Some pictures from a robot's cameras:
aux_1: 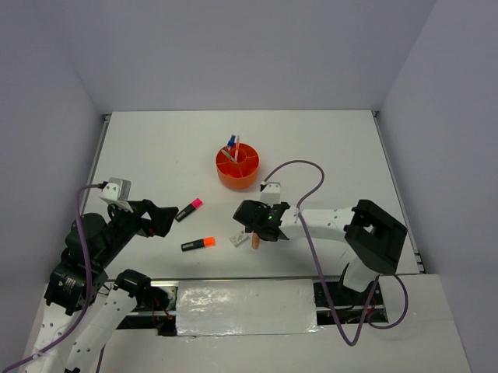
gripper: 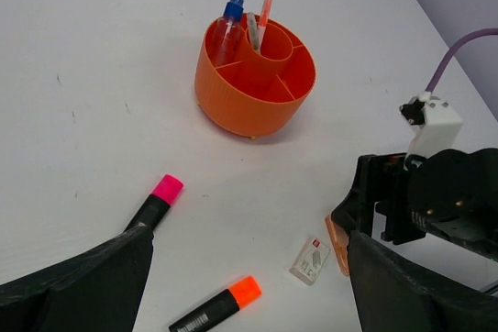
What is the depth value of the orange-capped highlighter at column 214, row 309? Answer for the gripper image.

378 millimeters

